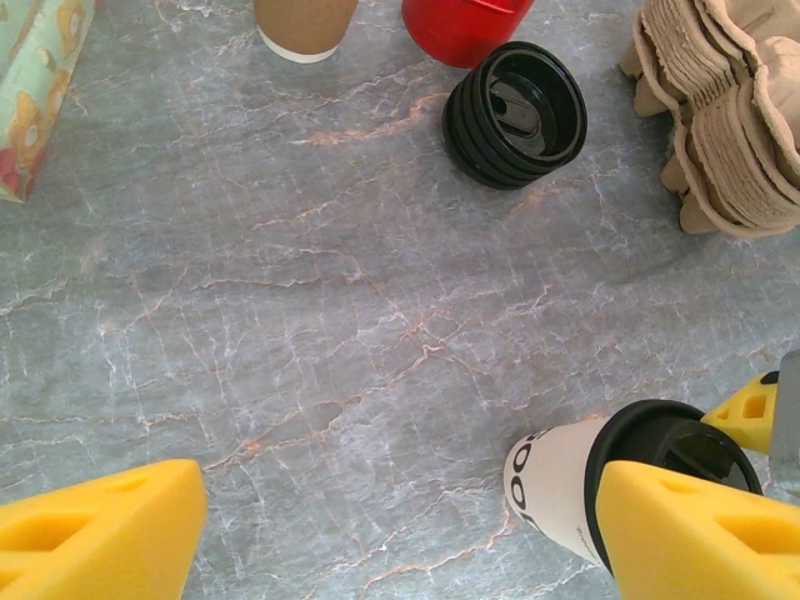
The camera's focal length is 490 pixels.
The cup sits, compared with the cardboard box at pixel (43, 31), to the right in the photo.
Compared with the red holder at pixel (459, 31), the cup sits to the left in the photo.
